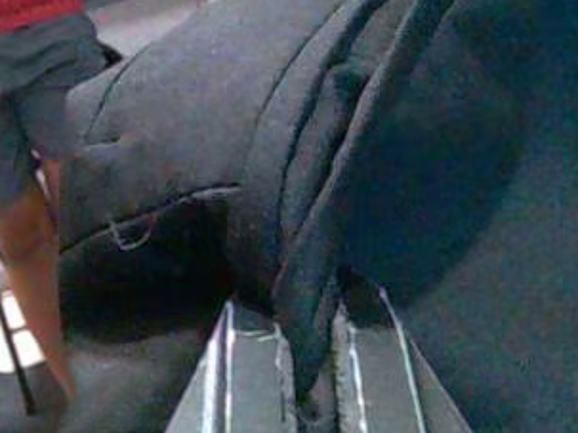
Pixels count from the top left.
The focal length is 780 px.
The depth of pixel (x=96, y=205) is 12.3 cm.
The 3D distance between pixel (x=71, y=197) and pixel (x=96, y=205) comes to 0.9 cm.
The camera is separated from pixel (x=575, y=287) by 11.4 cm.
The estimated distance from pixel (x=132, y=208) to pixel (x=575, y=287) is 6.4 cm.
